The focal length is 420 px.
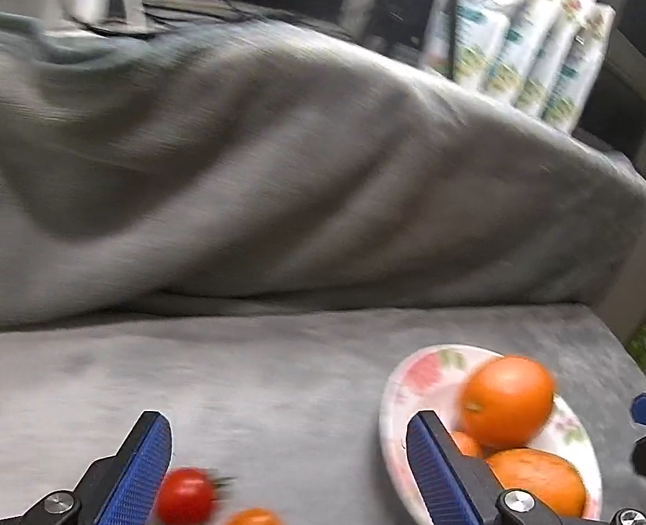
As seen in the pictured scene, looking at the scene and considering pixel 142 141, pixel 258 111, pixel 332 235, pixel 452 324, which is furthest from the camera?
pixel 452 324

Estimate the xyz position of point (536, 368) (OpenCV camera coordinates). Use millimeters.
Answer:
(146, 67, 254)

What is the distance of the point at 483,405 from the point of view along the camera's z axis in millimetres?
241

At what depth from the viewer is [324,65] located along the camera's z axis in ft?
0.793

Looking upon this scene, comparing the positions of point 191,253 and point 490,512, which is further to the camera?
point 191,253

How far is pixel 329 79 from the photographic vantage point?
24.6 cm

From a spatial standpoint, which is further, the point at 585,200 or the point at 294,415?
the point at 585,200

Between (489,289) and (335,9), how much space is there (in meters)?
0.885

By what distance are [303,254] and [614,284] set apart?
20.94 inches

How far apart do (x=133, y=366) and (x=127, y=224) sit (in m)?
0.090

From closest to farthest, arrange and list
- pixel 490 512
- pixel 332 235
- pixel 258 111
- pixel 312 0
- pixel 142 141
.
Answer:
pixel 490 512
pixel 142 141
pixel 258 111
pixel 332 235
pixel 312 0

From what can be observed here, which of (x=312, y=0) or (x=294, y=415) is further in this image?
(x=312, y=0)

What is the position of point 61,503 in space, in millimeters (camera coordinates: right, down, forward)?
(-52, 47, 62)

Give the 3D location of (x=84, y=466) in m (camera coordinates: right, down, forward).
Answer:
(-0.125, 0.106, 0.178)

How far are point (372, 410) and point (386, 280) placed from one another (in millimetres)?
121

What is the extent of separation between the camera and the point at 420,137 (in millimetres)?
275

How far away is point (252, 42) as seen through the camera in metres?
0.222

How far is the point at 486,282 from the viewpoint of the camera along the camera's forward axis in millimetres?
410

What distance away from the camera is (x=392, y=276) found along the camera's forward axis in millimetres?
354

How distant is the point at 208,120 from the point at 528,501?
0.758 feet

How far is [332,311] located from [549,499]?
9.06 inches

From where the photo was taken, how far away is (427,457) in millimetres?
97

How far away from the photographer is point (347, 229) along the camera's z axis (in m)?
0.297
